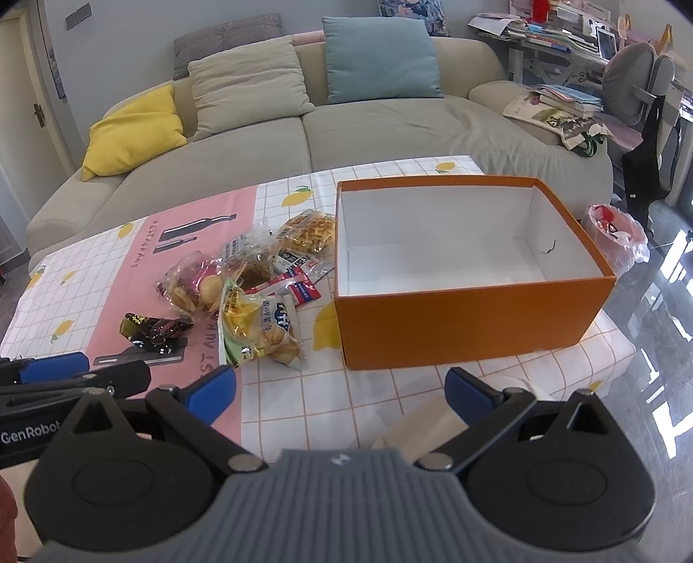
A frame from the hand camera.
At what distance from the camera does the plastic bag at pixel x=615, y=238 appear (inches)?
around 28.3 in

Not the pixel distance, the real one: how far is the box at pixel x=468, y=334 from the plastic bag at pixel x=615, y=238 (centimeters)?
around 84.8 cm

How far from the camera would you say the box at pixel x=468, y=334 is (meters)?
around 0.305 m

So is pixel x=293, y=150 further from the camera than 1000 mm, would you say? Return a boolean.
false

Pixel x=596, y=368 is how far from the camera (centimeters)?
around 30.8 cm

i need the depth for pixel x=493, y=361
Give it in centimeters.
around 33.6 cm

